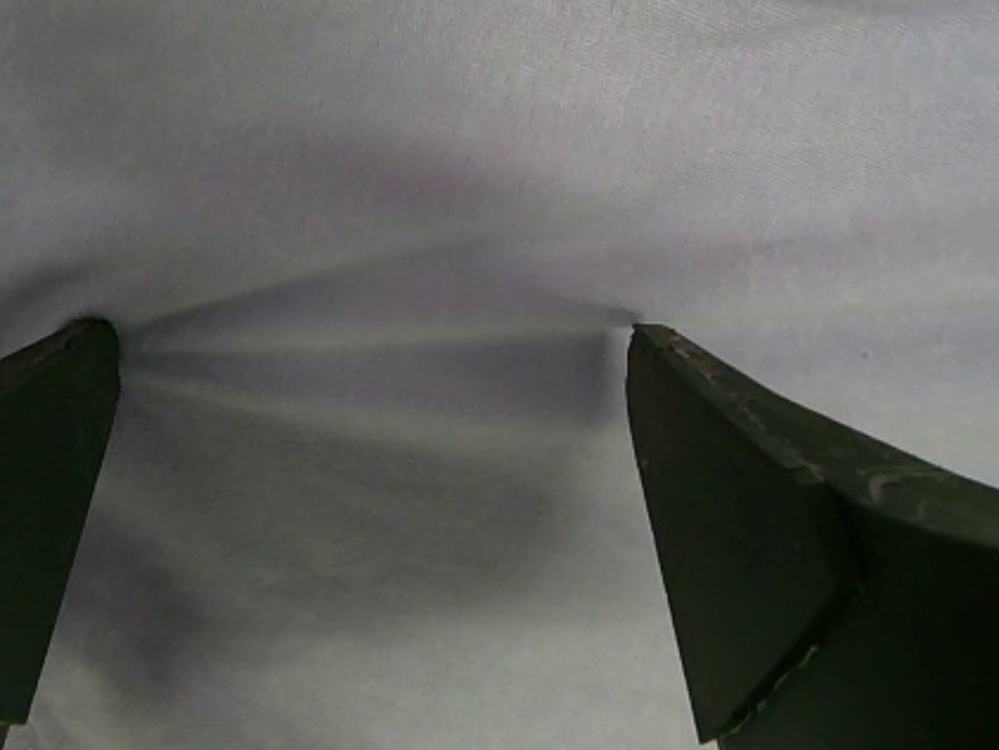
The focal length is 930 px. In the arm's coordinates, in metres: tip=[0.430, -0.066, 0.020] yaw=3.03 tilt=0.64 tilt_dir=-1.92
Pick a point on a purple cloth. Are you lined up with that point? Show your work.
Purple cloth: at (417, 67)
Going straight down, the gripper lands at: (362, 335)
Offset right in the picture ≈ 0.008 m
Offset up in the picture ≈ 0.044 m
Picture right, in the arm's axes = (cos(yaw), sin(yaw)) = (cos(3.03), sin(3.03)) = (-0.994, 0.111)
Picture up, in the arm's axes = (-sin(yaw), cos(yaw)) = (-0.111, -0.994)
Move = offset right · picture right + offset up · picture up = 0.008 · (-0.994, 0.111) + 0.044 · (-0.111, -0.994) = (-0.013, -0.043) m
New position = tip + move = (0.430, -0.066) + (-0.013, -0.043) = (0.417, -0.109) m
Length of the move = √((-0.013)² + (-0.043)²) = 0.045 m
Lined up (within 0.02 m)? 0.045 ≥ 0.02, so no
